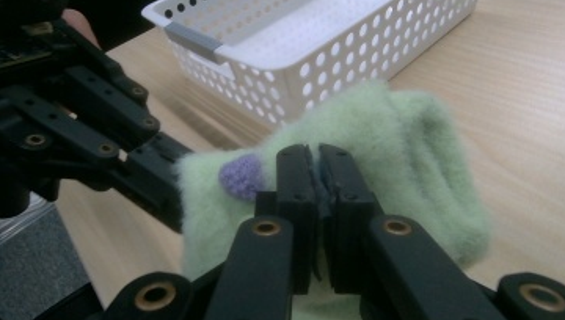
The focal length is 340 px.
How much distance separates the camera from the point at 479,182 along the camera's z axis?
222mm

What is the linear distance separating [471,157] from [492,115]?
0.161 ft

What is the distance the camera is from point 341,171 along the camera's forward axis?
87 mm

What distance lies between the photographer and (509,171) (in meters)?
0.22

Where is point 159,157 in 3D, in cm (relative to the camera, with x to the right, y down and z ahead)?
(-4.9, -0.1, 13.6)

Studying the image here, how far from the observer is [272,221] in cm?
7.1

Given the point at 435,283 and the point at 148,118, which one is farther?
the point at 148,118

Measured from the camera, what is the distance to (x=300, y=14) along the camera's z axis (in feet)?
1.42

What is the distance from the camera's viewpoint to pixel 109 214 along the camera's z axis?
264 millimetres

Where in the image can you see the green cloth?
[419,140]

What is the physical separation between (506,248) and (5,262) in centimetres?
135.8

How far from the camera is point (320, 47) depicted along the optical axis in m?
0.22

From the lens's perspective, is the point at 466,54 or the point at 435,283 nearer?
the point at 435,283

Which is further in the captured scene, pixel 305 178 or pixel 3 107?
pixel 3 107

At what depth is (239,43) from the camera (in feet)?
1.35

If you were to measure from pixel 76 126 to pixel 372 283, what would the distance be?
0.400 ft

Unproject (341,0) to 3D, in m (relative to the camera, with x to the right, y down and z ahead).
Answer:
(0.077, -0.209, 0.439)

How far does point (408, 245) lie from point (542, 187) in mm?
201
